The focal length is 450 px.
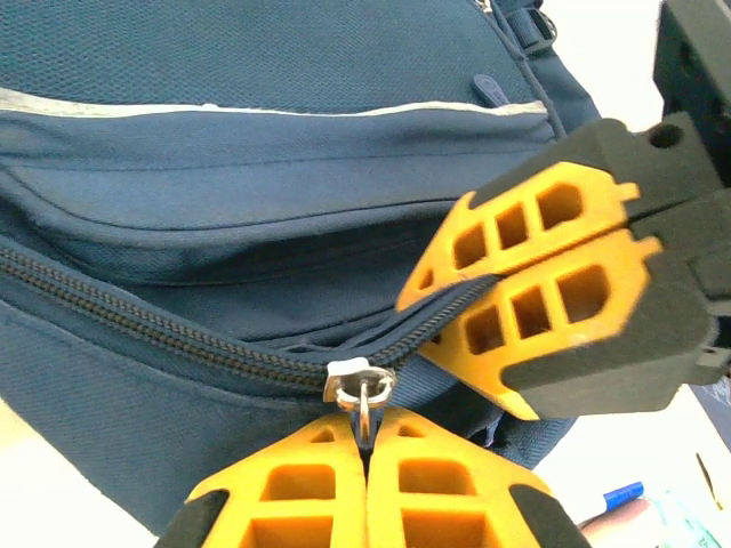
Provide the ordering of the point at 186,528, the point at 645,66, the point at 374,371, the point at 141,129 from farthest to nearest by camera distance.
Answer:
the point at 645,66
the point at 141,129
the point at 374,371
the point at 186,528

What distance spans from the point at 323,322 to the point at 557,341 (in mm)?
71

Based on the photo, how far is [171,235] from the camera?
11.5 centimetres

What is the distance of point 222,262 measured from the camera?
0.126m

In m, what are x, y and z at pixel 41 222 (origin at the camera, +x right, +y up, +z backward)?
(-0.077, 0.012, -0.107)

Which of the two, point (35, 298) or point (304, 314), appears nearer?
point (35, 298)

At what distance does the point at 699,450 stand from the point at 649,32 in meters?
0.404

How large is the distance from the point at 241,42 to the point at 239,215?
0.068m

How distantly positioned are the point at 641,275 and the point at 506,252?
29 mm

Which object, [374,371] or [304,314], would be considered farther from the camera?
[304,314]

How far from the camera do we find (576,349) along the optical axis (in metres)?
0.086

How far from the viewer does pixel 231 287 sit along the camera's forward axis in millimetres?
132

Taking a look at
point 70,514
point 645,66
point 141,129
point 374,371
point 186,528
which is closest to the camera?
point 186,528

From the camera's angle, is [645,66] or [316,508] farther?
[645,66]

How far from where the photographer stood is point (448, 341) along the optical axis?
0.109 meters

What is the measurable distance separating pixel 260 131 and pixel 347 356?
9.2 cm

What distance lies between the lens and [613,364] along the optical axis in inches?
3.17

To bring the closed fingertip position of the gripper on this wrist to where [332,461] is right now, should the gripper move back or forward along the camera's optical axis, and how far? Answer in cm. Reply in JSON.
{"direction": "back", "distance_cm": 2.2}

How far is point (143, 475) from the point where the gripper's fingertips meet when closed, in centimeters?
5.3

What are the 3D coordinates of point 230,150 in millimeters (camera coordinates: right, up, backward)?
(-41, 38, -138)

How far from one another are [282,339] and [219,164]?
57 millimetres

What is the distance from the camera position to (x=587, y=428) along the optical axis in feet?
0.791

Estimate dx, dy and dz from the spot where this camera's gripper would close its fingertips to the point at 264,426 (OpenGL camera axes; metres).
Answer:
(-0.022, 0.000, -0.005)

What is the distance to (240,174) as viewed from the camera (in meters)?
0.137

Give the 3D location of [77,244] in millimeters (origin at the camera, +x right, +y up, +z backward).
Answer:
(-71, 7, -110)

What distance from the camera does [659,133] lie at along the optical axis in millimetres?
93

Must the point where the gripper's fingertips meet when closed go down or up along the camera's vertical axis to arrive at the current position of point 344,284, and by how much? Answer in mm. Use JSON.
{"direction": "up", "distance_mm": 30}
